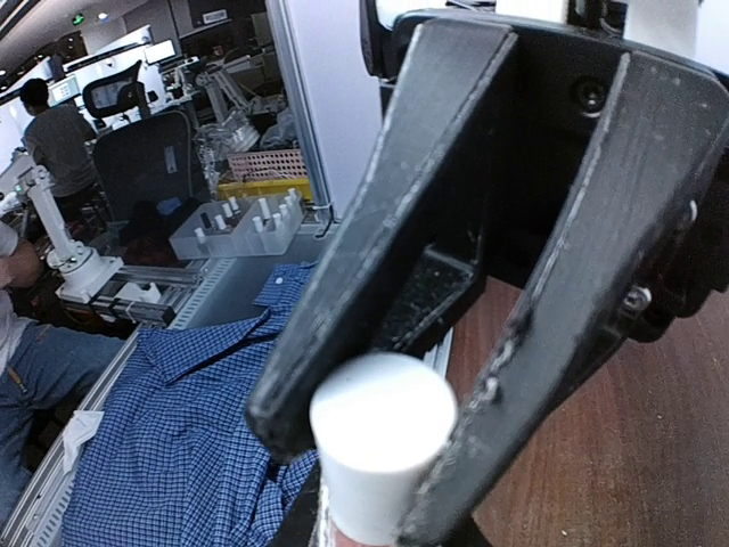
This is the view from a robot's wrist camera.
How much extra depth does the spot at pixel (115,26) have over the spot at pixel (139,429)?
2.573 meters
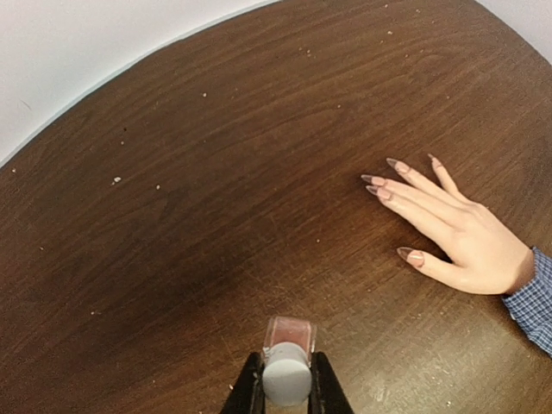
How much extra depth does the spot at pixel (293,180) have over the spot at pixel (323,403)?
0.211 meters
